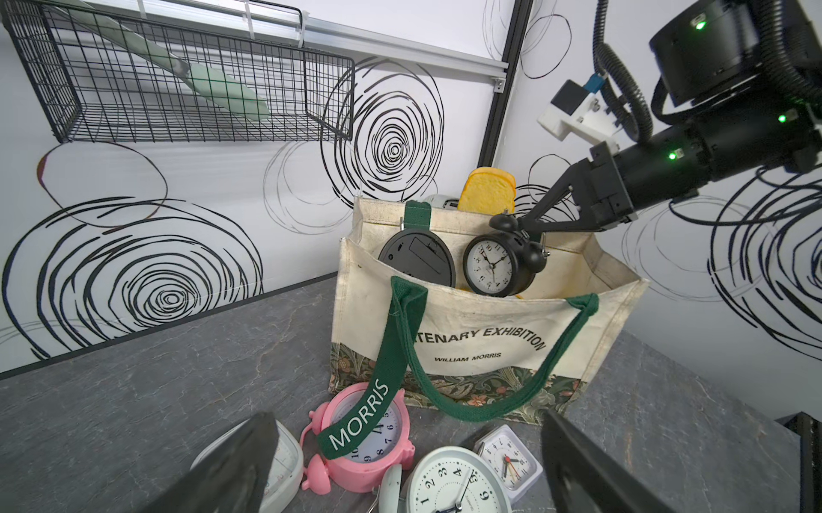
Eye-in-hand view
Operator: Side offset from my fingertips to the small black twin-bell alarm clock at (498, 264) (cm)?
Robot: It's 11.0 cm to the right.
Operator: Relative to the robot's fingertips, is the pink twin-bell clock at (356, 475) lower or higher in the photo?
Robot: The pink twin-bell clock at (356, 475) is lower in the photo.
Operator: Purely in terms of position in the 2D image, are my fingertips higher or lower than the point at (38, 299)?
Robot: In the 2D image, the fingertips appear lower than the point at (38, 299).
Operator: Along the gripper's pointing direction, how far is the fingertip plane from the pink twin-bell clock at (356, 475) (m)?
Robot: Something like 0.110 m.
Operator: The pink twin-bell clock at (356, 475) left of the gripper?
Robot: Yep.
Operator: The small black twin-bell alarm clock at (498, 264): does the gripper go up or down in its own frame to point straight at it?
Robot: Shift down.
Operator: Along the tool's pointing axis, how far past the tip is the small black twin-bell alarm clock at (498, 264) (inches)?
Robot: About 9.8 in, forward only.
